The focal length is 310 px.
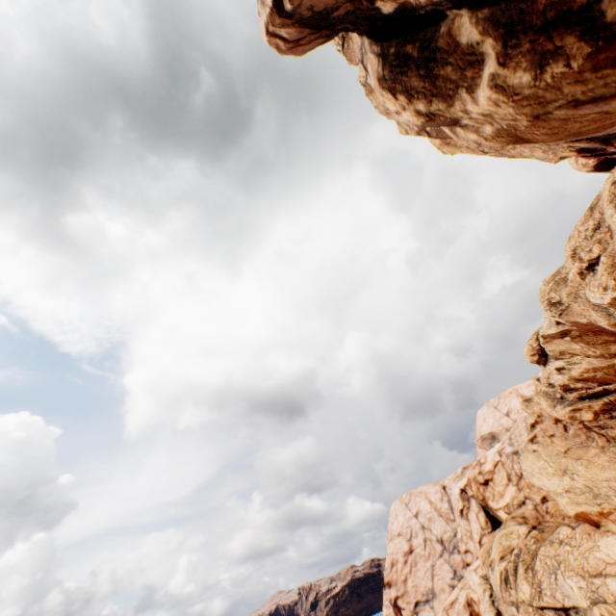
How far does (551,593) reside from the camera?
120 feet

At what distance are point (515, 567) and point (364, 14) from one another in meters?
60.6

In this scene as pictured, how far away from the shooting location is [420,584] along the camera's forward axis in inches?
3029

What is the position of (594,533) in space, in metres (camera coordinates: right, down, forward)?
(34.86, 27.48, 37.50)

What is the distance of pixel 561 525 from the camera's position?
135ft

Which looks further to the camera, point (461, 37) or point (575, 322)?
point (575, 322)

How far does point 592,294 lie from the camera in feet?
62.1

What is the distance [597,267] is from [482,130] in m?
20.1

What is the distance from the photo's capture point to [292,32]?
21.7ft

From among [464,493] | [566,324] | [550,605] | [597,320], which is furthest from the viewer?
[464,493]

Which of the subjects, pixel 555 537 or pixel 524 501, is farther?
pixel 524 501

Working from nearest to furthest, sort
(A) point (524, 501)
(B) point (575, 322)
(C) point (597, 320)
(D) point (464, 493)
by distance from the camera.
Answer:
(C) point (597, 320) → (B) point (575, 322) → (A) point (524, 501) → (D) point (464, 493)

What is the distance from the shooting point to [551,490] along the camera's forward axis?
138ft

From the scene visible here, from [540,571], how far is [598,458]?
54.6 feet

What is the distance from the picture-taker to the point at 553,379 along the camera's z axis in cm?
3472

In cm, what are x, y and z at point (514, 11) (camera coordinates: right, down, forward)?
(309, -445, 461)

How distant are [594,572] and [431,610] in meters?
56.0

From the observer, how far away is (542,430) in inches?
1656

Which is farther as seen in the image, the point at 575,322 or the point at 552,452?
the point at 552,452

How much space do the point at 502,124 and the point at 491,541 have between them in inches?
2613

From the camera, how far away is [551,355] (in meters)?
34.1

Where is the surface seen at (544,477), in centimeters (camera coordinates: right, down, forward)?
(3292, 2367, 4291)

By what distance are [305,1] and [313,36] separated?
1.20 m
